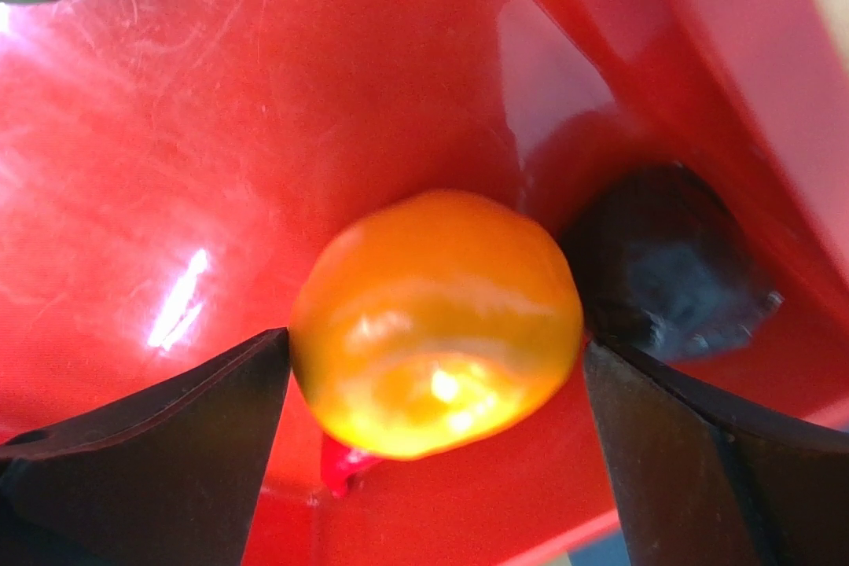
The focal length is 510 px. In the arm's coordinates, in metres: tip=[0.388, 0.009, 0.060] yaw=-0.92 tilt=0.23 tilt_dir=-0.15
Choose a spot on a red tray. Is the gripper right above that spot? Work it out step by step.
Red tray: at (116, 177)
Spot straight below the gripper: (434, 339)
Error right in the picture ≈ -0.085 m
Error up in the picture ≈ 0.041 m
Picture right, in the arm's axes = (cos(yaw), sin(yaw)) = (cos(-0.92), sin(-0.92)) = (0.606, -0.796)
Picture up, in the arm's axes = (-sin(yaw), cos(yaw)) = (0.796, 0.606)
Move = error right * picture right + error up * picture up = -0.085 * (0.606, -0.796) + 0.041 * (0.796, 0.606) = (-0.019, 0.093) m
Goal = tip + move = (0.388, 0.009) + (-0.019, 0.093) = (0.369, 0.102) m
Distance to move = sqrt((-0.019)^2 + 0.093^2) = 0.095 m
Lined up (within 0.02 m)? 0.095 >= 0.02, so no
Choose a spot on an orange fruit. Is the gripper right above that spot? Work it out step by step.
Orange fruit: at (435, 306)
Spot straight below the gripper: (434, 339)
Error right in the picture ≈ -0.002 m
Error up in the picture ≈ 0.028 m
Picture right, in the arm's axes = (cos(yaw), sin(yaw)) = (cos(-0.92), sin(-0.92)) = (0.606, -0.796)
Picture up, in the arm's axes = (-sin(yaw), cos(yaw)) = (0.796, 0.606)
Move = error right * picture right + error up * picture up = -0.002 * (0.606, -0.796) + 0.028 * (0.796, 0.606) = (0.021, 0.019) m
Goal = tip + move = (0.388, 0.009) + (0.021, 0.019) = (0.409, 0.028) m
Distance to move = sqrt(0.021^2 + 0.019^2) = 0.028 m
Lined up (within 0.02 m)? 0.028 >= 0.02, so no
